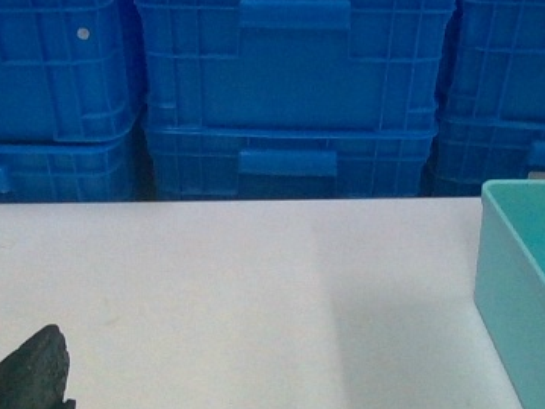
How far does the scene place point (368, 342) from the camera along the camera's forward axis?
1.469 ft

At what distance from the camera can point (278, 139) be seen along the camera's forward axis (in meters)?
0.64

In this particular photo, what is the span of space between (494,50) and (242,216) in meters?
0.31

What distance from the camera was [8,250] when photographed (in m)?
0.55

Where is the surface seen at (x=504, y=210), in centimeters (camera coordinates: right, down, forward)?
(17.1, 0.4, 45.4)

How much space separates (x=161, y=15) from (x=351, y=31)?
0.18 meters

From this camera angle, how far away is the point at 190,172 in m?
0.67

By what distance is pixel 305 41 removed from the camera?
58.9 centimetres

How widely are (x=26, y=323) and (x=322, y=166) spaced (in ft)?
1.06

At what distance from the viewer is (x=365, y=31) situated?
1.915 ft

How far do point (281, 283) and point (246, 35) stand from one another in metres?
0.24

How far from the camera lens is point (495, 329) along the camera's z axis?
43.5 centimetres

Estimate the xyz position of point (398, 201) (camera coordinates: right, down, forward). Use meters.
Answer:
(0.127, -0.003, 0.621)

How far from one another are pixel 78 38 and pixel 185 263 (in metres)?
0.23

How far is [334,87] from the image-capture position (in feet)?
2.02

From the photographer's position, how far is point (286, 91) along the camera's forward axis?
619 mm

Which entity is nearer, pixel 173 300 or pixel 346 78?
pixel 173 300

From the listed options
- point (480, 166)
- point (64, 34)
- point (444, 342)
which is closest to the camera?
point (444, 342)

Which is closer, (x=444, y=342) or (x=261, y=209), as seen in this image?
(x=444, y=342)

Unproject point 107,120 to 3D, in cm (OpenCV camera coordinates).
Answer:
(-16.0, -8.1, 59.3)

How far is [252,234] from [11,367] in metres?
0.48

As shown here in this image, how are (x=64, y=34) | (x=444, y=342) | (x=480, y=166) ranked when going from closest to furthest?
(x=444, y=342) → (x=64, y=34) → (x=480, y=166)
